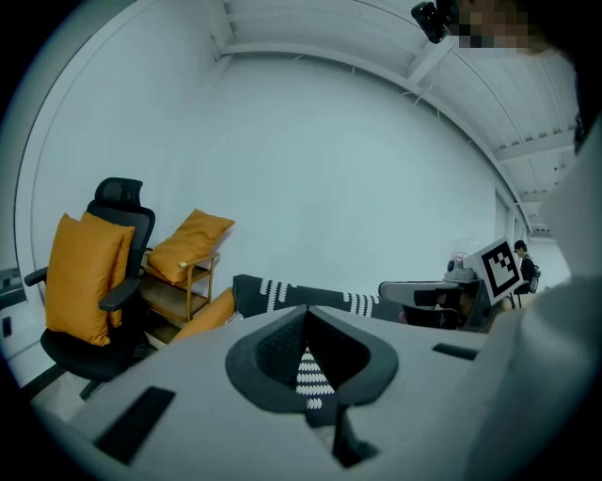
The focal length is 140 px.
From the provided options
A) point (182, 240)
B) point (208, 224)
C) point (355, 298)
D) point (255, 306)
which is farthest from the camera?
point (355, 298)

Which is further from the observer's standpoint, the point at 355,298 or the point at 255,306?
the point at 355,298

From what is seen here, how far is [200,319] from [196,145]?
122.2 cm

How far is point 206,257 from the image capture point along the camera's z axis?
0.70 metres

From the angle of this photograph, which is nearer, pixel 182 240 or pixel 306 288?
pixel 182 240

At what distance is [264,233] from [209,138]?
88.8cm

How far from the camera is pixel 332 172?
936mm

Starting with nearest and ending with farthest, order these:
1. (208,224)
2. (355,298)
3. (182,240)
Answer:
1. (182,240)
2. (208,224)
3. (355,298)

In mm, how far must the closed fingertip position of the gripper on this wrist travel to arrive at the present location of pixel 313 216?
862

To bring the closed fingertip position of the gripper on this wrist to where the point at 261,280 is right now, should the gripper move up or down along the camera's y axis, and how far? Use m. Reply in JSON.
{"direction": "down", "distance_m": 0.228}

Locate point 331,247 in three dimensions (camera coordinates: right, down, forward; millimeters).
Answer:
(197, 59, 963)

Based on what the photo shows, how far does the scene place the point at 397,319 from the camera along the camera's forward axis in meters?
0.93

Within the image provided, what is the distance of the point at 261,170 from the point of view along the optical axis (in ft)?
2.96

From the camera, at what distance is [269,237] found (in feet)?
3.06

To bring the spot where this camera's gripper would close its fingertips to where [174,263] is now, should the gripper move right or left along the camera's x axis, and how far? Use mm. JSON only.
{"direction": "left", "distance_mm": 637}

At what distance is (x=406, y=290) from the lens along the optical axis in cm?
14.0

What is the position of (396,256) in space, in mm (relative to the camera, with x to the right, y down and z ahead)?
(737, 142, 1001)

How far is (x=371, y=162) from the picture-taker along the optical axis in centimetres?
94.8

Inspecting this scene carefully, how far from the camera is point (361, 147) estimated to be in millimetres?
937

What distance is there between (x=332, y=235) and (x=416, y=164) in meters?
1.01

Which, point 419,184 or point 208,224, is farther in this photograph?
point 419,184

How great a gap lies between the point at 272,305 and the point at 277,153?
1.04 meters

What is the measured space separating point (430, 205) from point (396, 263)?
0.63 m

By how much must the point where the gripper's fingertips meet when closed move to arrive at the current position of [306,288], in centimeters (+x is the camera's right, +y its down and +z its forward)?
(1.4, 29.0, 83.2)

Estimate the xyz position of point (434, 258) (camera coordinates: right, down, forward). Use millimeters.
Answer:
(1207, 183, 1030)

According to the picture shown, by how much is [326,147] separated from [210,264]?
1.17 metres

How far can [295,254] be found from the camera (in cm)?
95.0
